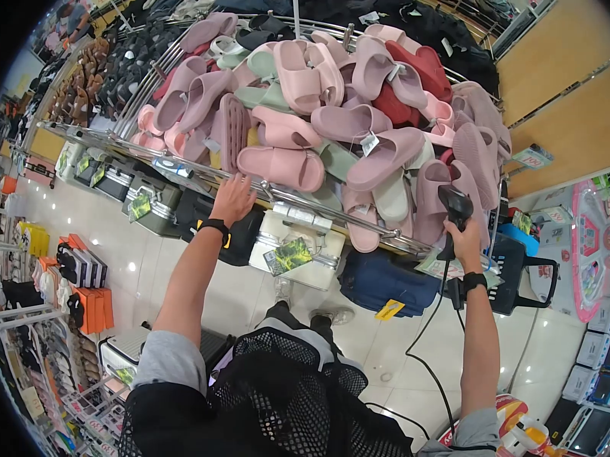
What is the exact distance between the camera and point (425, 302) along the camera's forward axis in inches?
32.81

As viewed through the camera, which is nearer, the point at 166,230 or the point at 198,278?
the point at 198,278

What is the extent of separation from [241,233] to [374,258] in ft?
1.75

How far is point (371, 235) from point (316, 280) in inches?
12.85

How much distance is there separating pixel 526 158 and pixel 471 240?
750 mm

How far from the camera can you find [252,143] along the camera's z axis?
691 mm

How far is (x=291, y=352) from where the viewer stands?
0.45 meters

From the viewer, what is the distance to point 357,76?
50.9 centimetres

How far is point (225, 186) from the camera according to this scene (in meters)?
0.54

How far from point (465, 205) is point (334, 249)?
56.1cm

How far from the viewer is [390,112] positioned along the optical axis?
589 mm

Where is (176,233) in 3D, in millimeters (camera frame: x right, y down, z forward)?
(-587, 19, 956)

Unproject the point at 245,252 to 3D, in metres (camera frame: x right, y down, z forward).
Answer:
(-0.243, 0.095, 0.930)

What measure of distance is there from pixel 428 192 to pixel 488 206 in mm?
206

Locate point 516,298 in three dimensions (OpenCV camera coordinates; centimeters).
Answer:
(102.3, 34.1, 75.7)

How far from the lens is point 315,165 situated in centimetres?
57.5

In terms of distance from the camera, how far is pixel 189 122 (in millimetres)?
557

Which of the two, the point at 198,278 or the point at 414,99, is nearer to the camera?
the point at 198,278

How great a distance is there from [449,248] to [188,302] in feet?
1.58

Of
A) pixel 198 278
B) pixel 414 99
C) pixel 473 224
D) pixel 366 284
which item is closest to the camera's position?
pixel 198 278

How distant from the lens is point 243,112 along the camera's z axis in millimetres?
634

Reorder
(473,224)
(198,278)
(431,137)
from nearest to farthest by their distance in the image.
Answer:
(198,278) < (473,224) < (431,137)
